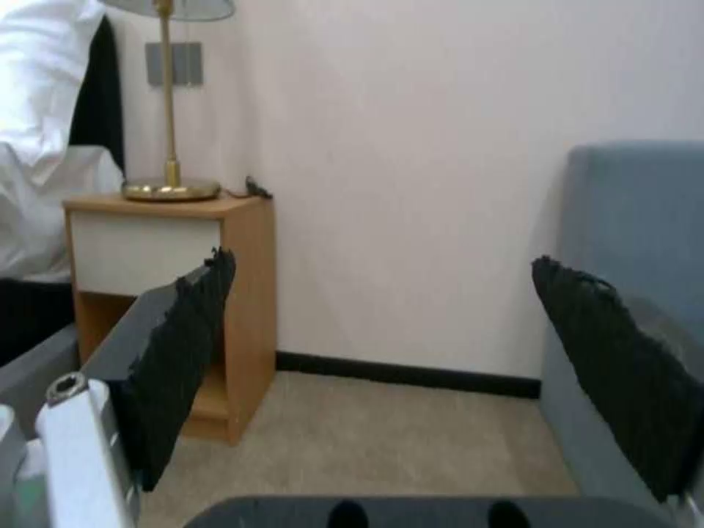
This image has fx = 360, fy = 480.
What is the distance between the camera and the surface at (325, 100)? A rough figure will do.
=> 1.03 metres.
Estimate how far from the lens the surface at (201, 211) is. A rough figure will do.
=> 0.76 metres.
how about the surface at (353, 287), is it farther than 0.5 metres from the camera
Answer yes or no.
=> Yes.
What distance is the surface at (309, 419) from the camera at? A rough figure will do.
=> 0.97 metres.
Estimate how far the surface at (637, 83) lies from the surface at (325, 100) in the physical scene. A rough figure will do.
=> 0.83 metres.
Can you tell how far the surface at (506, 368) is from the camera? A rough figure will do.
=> 1.08 metres.
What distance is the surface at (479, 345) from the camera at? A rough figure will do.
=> 1.08 metres.
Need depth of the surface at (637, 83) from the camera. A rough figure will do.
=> 0.92 metres.
